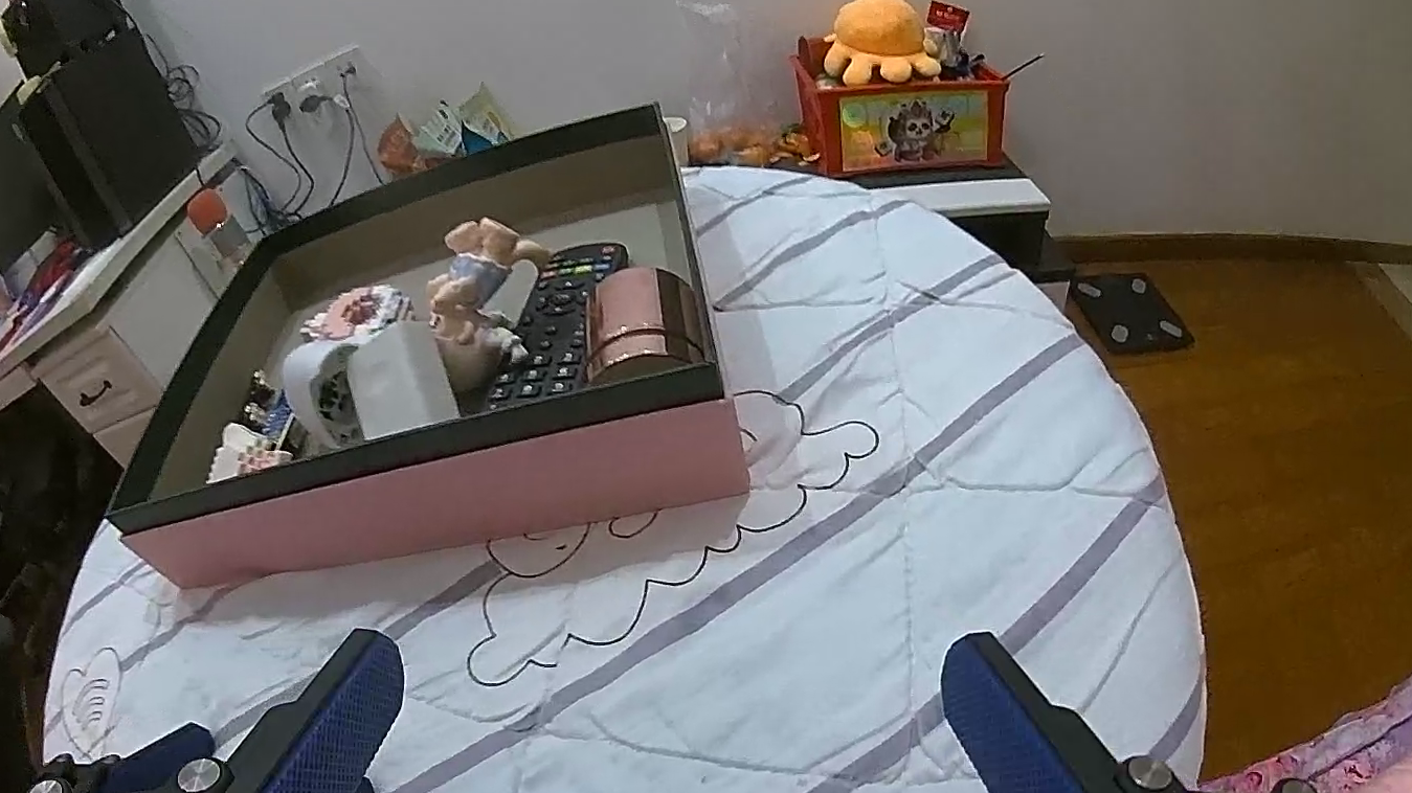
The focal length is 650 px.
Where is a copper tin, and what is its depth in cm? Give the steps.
Location: (642, 312)
Opposite edges: (586, 330), (699, 311)
Span in the image = sqrt((699 - 586)**2 + (330 - 311)**2) = 115 px
Physical span ~ 4.1 cm
Depth = focal length * physical span / span in the image = 650 * 4.1 / 115 = 23.2 cm
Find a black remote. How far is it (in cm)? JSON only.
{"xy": [550, 331], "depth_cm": 27.2}
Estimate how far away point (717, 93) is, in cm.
97.8
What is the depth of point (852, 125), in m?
0.887
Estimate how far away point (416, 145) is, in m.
0.980
